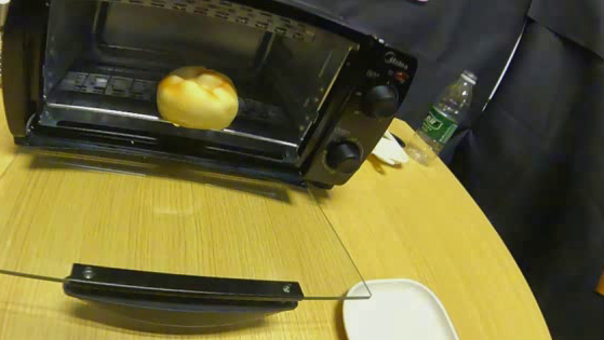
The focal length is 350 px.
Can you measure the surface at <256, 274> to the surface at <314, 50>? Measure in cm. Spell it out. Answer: Twenty-three centimetres.
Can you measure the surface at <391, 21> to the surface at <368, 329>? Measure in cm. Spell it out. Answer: Eighty centimetres.
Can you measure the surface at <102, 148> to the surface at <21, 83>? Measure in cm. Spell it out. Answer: Nine centimetres.
